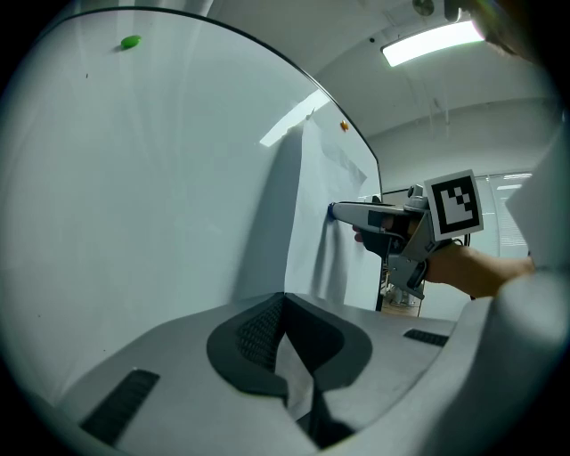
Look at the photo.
[request] Hey, which is nearer the camera, pixel [336, 261] or pixel [311, 287]?
[reply] pixel [311, 287]
[request] Which is at a greater distance from the camera, pixel [278, 329] or pixel [408, 272]?
[reply] pixel [408, 272]
[request] From the camera's viewpoint, is pixel [380, 179] closer in than pixel [303, 240]?
[reply] no
[request] Next, the distance between pixel [295, 217] and pixel [380, 179]. Give it in centimetres. No need to be exact.
[reply] 56
[request] What is the distance between the camera and pixel [295, 217], in centimetres? No need to be exact.
[reply] 16
